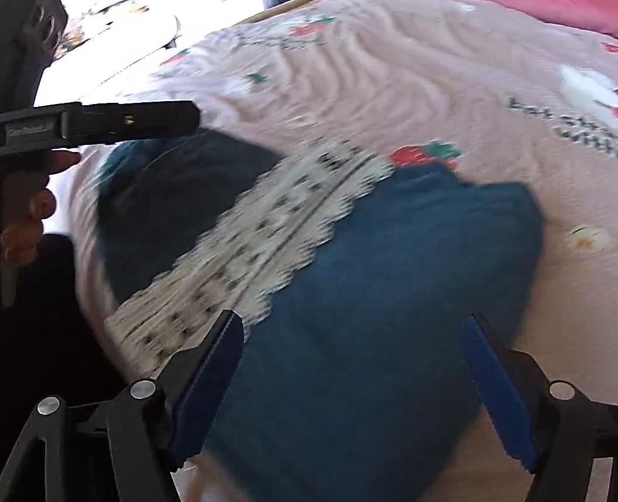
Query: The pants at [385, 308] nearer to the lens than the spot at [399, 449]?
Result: No.
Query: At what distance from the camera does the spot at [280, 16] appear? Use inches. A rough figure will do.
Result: Approximately 29 in.
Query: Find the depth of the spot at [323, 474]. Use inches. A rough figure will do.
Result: Around 6 in.
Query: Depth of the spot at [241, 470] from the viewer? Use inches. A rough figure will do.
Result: Looks like 6 in.
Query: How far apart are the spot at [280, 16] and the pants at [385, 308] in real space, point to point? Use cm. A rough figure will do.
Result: Roughly 82 cm.
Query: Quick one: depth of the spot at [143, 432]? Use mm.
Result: 62 mm from the camera.
